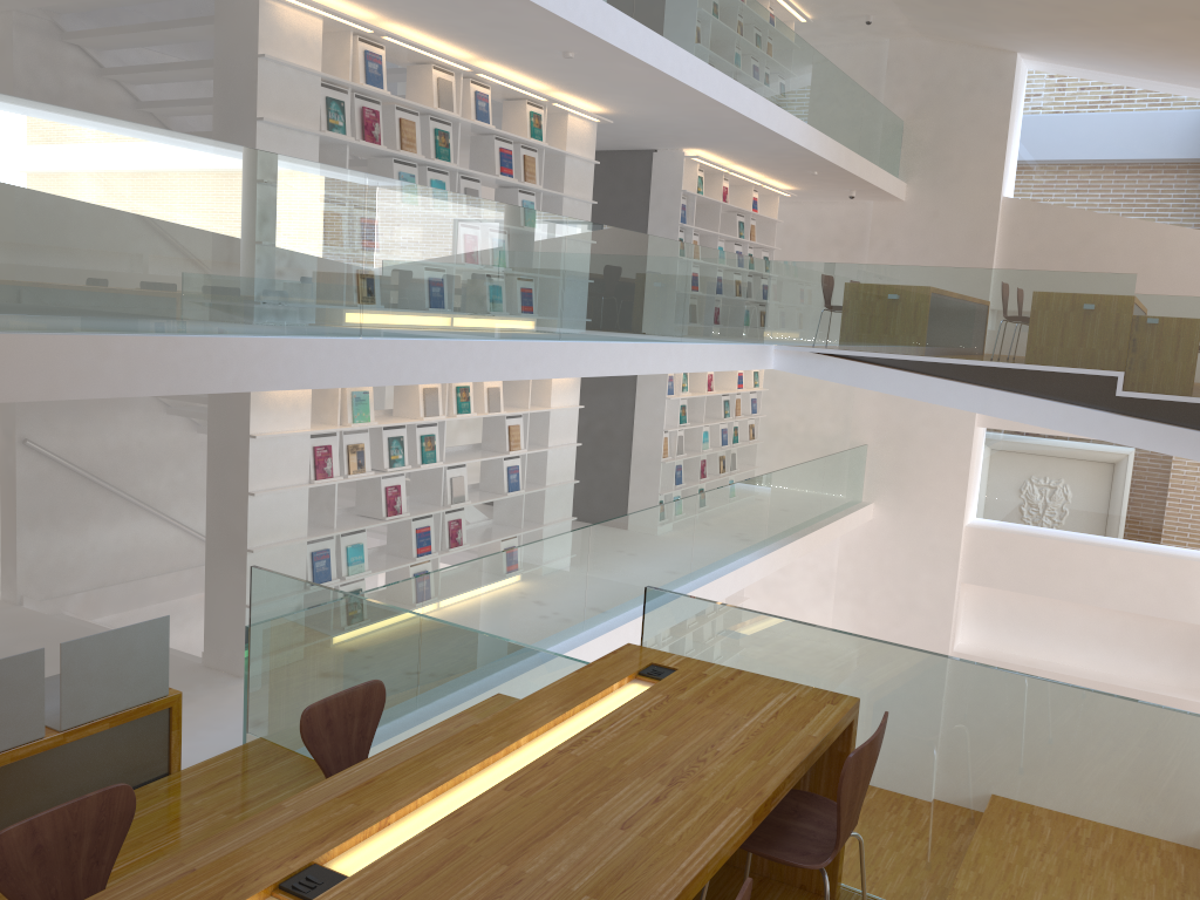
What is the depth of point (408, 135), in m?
6.667
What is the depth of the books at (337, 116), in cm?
612.1
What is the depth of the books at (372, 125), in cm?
638.5
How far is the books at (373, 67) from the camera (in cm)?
634.1
